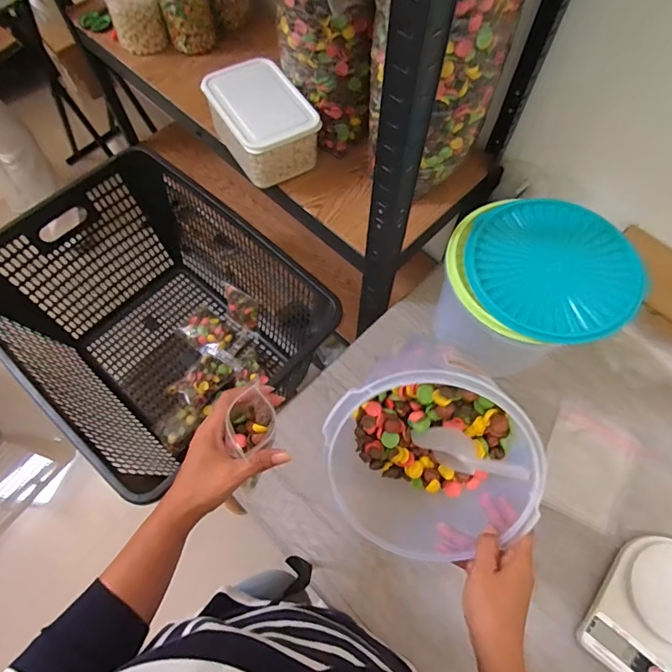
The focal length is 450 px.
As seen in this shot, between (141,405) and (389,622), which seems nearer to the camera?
(389,622)

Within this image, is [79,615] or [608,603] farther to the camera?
[608,603]

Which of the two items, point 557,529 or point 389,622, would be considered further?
point 557,529

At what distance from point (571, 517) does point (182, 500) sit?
533 mm

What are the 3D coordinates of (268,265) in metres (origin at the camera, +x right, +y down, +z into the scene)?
(-0.140, -0.147, 0.943)

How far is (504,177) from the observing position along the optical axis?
0.781 m

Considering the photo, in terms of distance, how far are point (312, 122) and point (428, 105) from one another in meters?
0.284

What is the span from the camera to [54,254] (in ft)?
2.882

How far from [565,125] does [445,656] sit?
0.747 meters

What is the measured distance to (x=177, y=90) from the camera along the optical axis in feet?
2.860

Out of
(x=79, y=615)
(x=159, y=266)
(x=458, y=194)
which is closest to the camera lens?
(x=79, y=615)

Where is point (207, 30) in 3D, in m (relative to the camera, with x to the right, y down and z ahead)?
(-0.245, -0.580, 0.860)

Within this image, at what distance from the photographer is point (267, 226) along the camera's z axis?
115.8 cm

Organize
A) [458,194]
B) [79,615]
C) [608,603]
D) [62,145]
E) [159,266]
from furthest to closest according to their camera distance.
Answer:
[62,145] > [159,266] > [458,194] > [608,603] > [79,615]

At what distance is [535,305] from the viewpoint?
1.785ft

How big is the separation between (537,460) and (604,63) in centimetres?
54.9

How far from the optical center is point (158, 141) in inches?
48.34

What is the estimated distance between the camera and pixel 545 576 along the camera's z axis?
628 mm

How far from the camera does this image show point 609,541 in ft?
2.004

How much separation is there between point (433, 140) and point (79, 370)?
0.792 meters

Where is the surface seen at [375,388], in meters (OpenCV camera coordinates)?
(0.038, 0.050, 0.433)

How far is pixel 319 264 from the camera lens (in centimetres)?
108.9

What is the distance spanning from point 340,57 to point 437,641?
2.604ft
